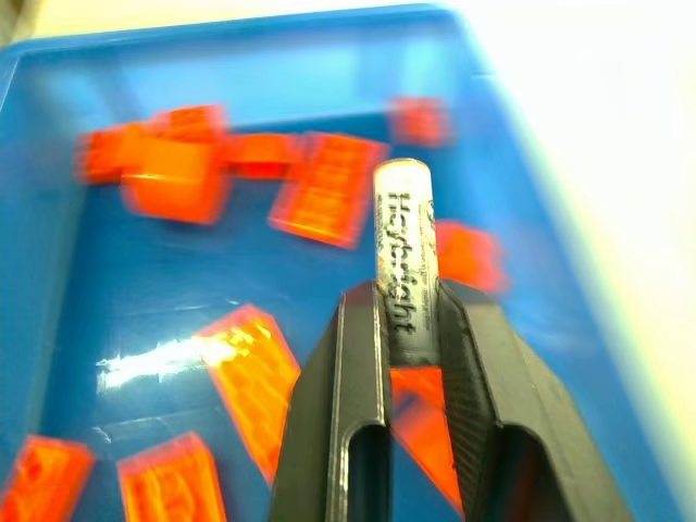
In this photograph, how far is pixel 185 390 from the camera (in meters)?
0.177

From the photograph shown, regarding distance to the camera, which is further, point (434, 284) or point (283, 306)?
point (283, 306)

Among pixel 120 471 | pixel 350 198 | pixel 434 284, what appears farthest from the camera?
pixel 350 198

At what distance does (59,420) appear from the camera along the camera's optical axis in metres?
0.170

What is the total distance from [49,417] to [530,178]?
21.2cm

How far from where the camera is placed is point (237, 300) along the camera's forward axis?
0.194m

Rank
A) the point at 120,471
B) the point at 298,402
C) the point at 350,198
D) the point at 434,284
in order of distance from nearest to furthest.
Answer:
the point at 298,402, the point at 434,284, the point at 120,471, the point at 350,198

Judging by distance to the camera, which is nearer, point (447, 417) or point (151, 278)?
point (447, 417)

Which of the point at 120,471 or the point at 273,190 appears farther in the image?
the point at 273,190

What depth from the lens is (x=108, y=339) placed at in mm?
188

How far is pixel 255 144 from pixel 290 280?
8.2cm

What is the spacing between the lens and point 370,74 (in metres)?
0.241

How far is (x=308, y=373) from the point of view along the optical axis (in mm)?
68

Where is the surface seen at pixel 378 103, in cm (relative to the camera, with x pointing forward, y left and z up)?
(25.2, -2.1, 9.2)

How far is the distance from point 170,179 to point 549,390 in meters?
0.189

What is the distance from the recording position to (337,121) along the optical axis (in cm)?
25.0

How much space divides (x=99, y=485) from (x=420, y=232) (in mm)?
154

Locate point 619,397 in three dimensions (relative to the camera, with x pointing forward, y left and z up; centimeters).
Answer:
(12.2, -8.0, -3.9)

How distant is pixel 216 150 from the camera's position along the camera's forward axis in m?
0.222

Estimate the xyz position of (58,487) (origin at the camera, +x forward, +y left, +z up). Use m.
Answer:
(0.148, 0.099, -0.079)

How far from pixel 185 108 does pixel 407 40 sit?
4.94 inches

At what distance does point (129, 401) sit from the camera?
17.5cm

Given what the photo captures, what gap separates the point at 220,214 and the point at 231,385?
0.089 metres
